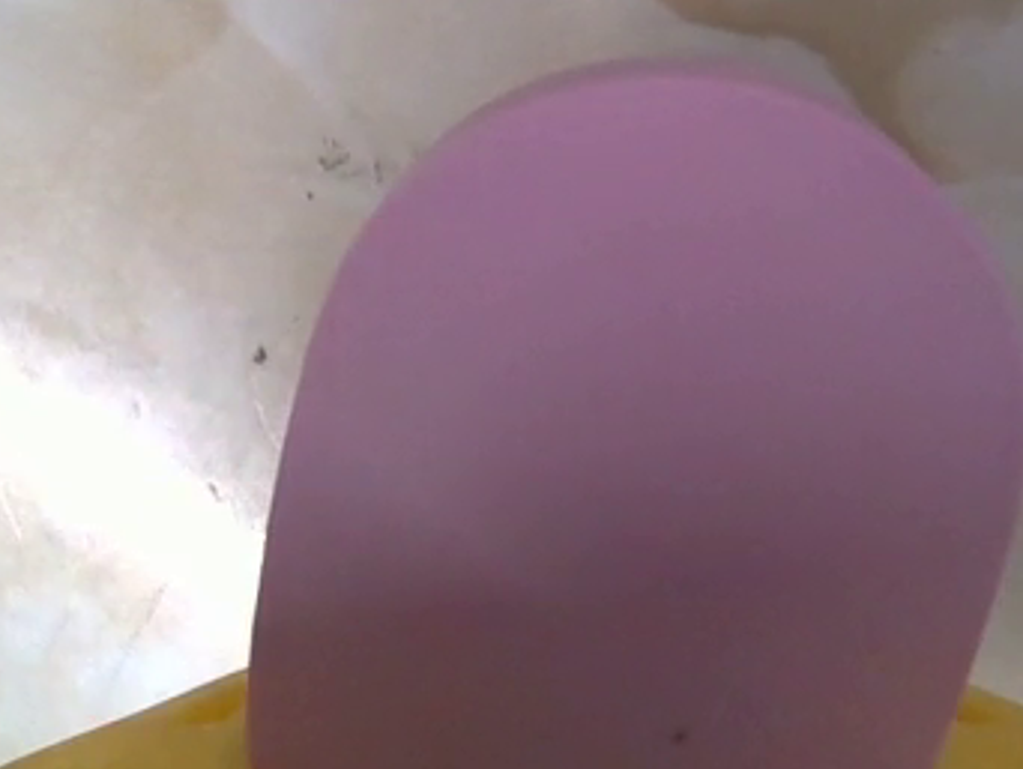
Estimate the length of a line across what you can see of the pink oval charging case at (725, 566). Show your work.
True size ≈ 4.1 cm
Edges: (281, 455), (983, 631)
Apparent size = √((983 − 281)² + (631 − 455)²) = 724 px
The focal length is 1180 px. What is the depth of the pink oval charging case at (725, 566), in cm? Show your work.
Distance from the camera = focal length × true size ÷ apparent size = 1180 × 4.1 ÷ 724 = 6.7 cm
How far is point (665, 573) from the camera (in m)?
0.066
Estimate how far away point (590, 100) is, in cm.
6.2
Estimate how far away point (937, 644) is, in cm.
6.7
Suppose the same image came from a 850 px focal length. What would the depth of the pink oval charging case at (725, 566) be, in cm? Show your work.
Distance from the camera = focal length × true size ÷ apparent size = 850 × 4.1 ÷ 724 = 4.8 cm
